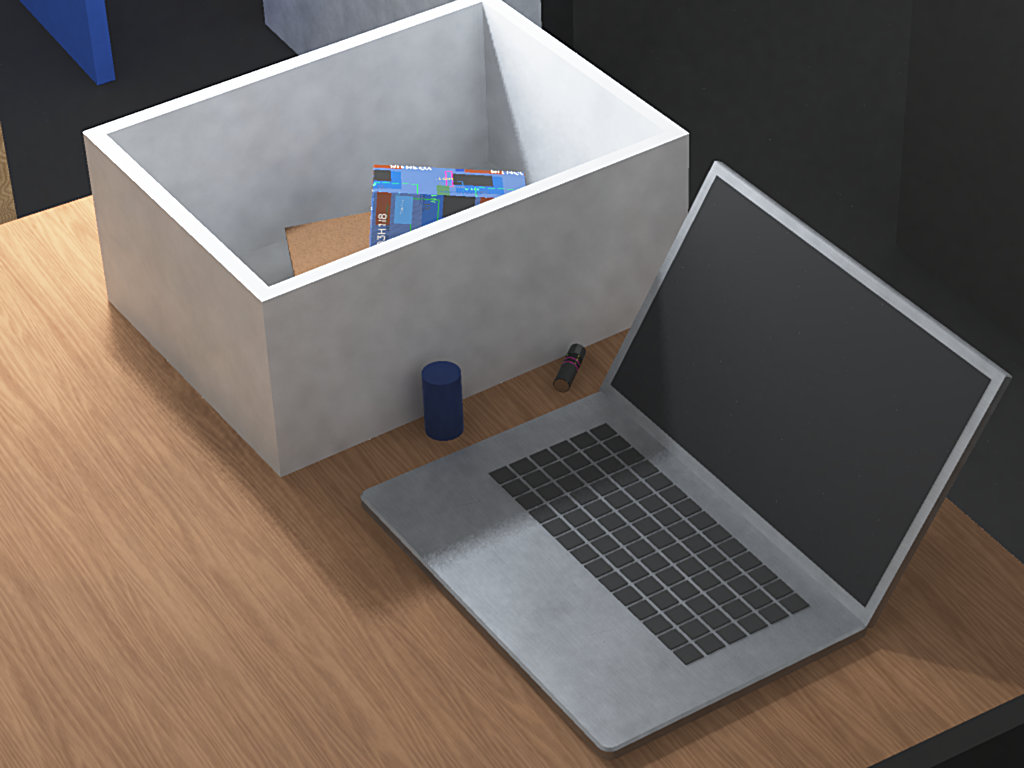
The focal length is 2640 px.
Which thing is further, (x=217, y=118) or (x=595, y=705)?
(x=217, y=118)

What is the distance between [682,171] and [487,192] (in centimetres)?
16.1

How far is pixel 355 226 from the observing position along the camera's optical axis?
2.270 metres

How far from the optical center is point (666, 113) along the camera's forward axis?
4.249 metres

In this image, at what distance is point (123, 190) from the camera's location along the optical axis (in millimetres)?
2153

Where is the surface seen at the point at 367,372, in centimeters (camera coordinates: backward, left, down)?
(-208.3, 11.4, -0.9)

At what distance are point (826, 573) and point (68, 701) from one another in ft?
1.831

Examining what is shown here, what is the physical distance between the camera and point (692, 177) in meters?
4.096

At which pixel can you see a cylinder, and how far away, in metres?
[442,400], 2.092 metres

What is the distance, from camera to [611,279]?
2.189 metres

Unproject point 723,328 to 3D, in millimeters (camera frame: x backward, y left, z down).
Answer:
(-2053, -164, -43)

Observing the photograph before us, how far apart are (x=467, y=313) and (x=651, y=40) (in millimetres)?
2396

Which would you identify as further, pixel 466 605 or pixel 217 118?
pixel 217 118

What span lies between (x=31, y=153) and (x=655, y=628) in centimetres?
251.5

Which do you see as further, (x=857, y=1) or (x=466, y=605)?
(x=857, y=1)

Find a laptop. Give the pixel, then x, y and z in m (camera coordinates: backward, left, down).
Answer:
[707, 481], at (-2.044, -0.151, 0.075)

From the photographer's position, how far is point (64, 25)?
4419mm

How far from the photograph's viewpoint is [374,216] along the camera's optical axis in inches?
85.47

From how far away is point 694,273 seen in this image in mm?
2084
